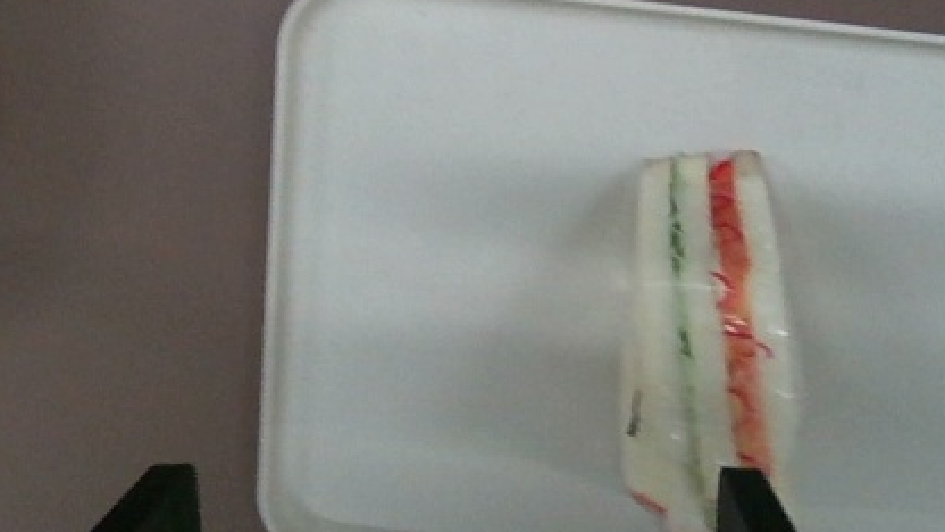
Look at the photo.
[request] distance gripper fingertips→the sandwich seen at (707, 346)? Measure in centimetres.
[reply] Distance is 16.6 centimetres.
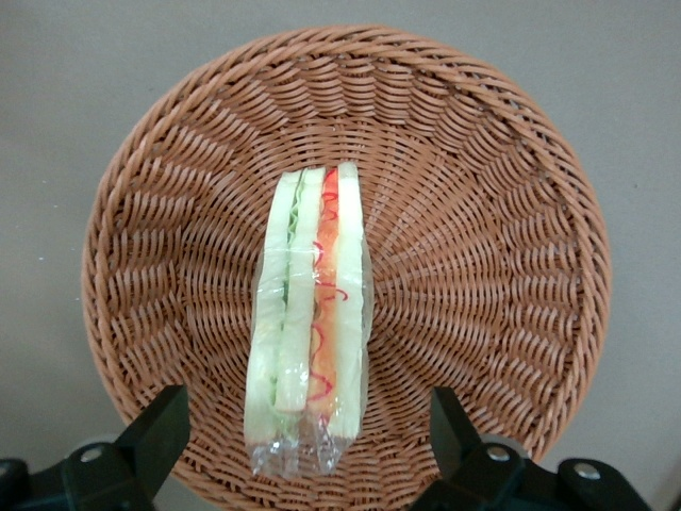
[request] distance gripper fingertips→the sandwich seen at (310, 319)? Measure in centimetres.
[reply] Distance is 3.1 centimetres.
